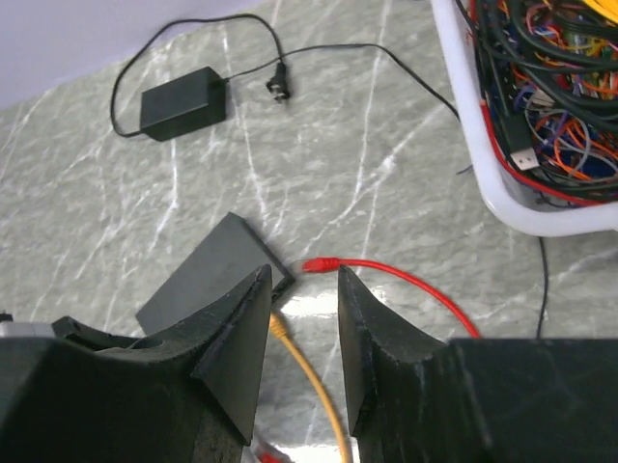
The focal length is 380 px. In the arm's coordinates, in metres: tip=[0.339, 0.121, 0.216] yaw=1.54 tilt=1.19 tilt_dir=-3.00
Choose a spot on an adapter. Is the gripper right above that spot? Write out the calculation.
Adapter: pixel (189, 103)
Where the gripper would land: (406, 311)
Offset right in the image: about -0.229 m
Offset up in the image: about 0.243 m
Image right, in the arm's axes = (cos(yaw), sin(yaw)) = (cos(1.54), sin(1.54)) = (0.031, 1.000)
Image up, in the arm's axes = (-sin(yaw), cos(yaw)) = (-1.000, 0.031)
Move = offset right * image right + offset up * image up = -0.229 * (0.031, 1.000) + 0.243 * (-1.000, 0.031) = (-0.250, -0.221) m
New position = tip + move = (0.339, 0.121) + (-0.250, -0.221) = (0.089, -0.100) m
Length of the move = sqrt((-0.250)^2 + (-0.221)^2) = 0.334 m
Lined up (within 0.02 m)? 0.334 >= 0.02, so no
